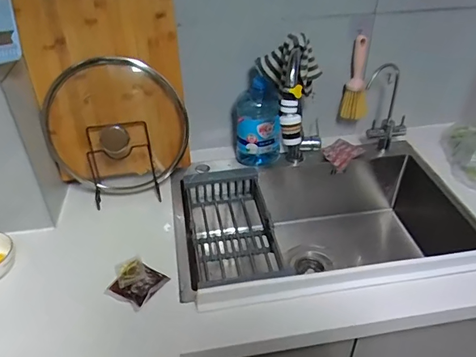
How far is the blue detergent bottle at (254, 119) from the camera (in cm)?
105.5
